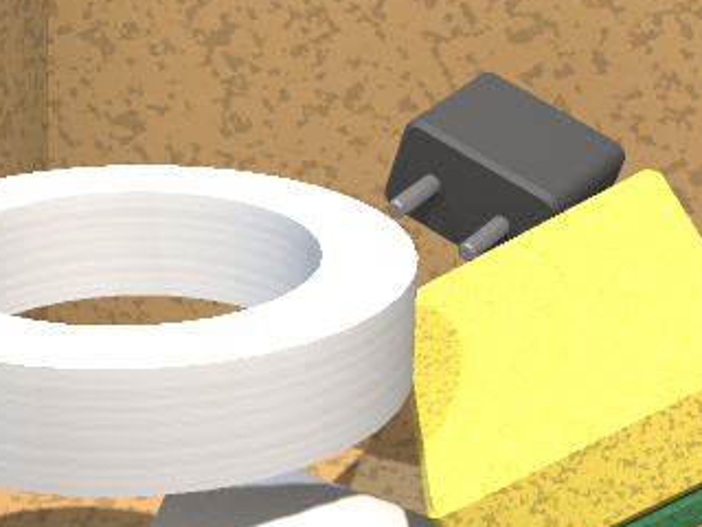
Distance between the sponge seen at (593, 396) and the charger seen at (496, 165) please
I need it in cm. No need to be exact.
Approx. 10 centimetres

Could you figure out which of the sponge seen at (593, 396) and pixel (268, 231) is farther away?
Pixel (268, 231)

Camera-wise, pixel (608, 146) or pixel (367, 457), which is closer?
Pixel (608, 146)

